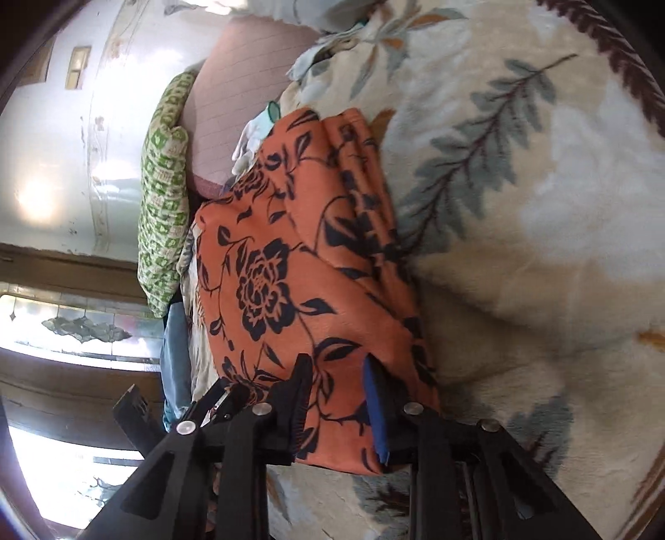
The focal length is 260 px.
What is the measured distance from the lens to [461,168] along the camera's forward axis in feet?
0.384

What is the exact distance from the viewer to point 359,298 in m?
0.120

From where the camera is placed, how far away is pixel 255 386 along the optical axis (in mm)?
181

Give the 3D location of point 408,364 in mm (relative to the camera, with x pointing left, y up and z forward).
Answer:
(-31, -31, 104)

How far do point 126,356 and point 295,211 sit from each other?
1320 mm

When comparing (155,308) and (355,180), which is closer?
(355,180)

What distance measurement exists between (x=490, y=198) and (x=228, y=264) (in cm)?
19.9

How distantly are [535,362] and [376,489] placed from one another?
12.3cm

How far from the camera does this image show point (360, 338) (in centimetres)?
11.6

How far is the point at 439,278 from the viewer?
0.120m

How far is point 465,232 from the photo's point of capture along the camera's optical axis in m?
0.114

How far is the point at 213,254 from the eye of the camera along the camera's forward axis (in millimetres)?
219

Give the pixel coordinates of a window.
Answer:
(62, 324)

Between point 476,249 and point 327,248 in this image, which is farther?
point 327,248

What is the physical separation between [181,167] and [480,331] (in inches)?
24.22

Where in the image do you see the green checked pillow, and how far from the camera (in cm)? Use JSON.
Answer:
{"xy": [164, 199], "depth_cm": 46.8}

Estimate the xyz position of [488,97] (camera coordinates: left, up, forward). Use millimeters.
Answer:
(-90, 116, 97)

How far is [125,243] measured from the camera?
3.372 feet

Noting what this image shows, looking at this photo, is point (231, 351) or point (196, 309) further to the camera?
point (196, 309)
